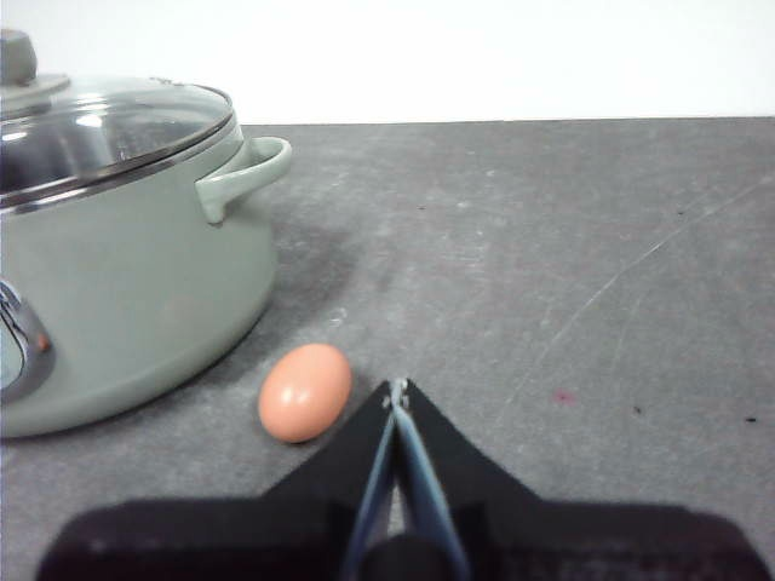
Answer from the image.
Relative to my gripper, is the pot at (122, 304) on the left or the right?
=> From what I can see, left.
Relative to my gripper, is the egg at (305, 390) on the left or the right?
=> From what I can see, left.
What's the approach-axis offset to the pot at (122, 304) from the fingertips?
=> Looks like 13.1 centimeters.
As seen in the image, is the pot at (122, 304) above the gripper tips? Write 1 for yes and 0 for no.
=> 1.
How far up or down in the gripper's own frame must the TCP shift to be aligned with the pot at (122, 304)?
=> It's 3.1 centimeters down.
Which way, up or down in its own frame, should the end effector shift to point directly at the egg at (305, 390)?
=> It's down.
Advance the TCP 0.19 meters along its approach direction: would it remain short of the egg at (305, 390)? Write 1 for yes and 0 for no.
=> 0
